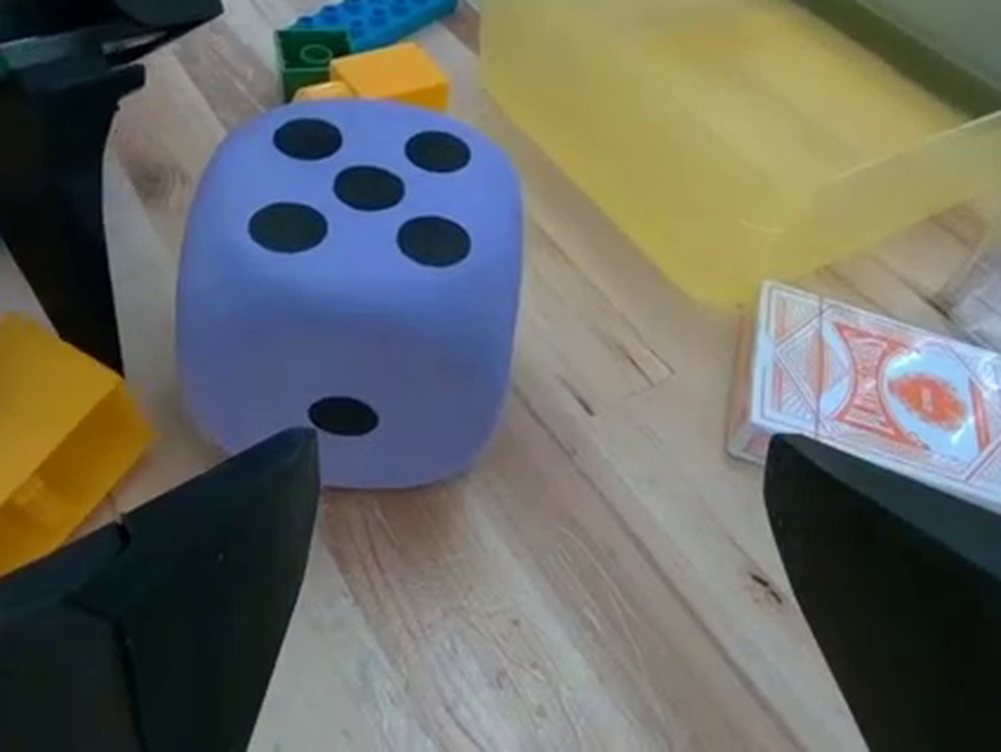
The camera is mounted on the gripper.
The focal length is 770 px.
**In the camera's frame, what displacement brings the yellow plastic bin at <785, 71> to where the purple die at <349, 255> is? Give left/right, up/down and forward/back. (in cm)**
19.3 cm left, then 12.2 cm down, then 24.1 cm back

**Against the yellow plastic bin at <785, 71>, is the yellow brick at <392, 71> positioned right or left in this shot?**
left

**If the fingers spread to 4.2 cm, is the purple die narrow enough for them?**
nope

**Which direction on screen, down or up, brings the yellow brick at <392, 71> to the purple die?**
down

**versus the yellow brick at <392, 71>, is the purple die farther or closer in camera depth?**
closer

